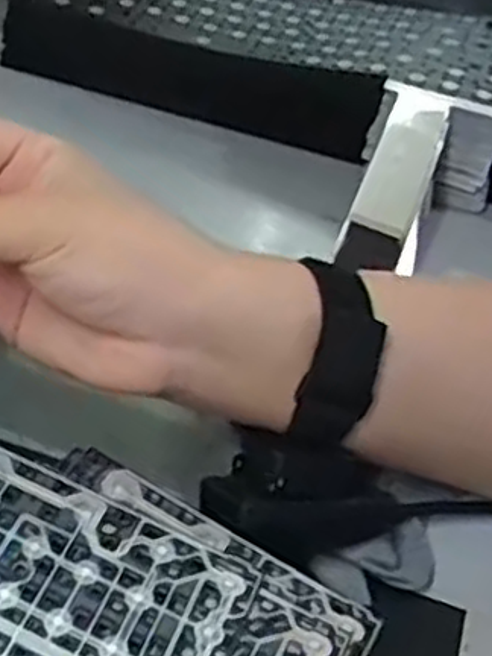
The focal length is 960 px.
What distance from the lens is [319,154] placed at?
597 millimetres

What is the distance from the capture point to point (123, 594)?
1.016 ft

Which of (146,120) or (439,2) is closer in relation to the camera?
(146,120)

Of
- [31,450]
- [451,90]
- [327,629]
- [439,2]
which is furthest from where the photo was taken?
[439,2]

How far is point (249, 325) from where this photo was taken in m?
0.334

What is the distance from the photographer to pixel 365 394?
35.4 cm

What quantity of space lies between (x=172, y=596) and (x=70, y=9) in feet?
1.369

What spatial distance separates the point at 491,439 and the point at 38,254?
0.636 ft

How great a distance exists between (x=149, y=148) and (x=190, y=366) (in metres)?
0.277

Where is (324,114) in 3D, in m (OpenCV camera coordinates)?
(0.046, -0.127, 0.573)

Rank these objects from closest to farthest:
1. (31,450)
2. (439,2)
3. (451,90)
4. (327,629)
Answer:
1. (327,629)
2. (31,450)
3. (451,90)
4. (439,2)

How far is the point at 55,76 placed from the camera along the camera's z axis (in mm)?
616

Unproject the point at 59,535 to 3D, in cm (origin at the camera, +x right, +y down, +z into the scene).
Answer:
(-6.2, 6.9, 31.7)

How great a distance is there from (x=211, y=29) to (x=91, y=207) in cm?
31.8

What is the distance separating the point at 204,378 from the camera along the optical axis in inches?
13.45

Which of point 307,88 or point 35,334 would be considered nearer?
point 35,334

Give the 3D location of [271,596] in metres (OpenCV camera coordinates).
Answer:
(0.008, 0.090, 0.323)

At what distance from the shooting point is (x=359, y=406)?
13.97 inches

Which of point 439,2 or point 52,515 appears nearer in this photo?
point 52,515

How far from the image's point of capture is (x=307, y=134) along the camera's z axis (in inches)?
23.15

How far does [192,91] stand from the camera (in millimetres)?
600

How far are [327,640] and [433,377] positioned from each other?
0.357 feet

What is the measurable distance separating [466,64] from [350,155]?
89 millimetres
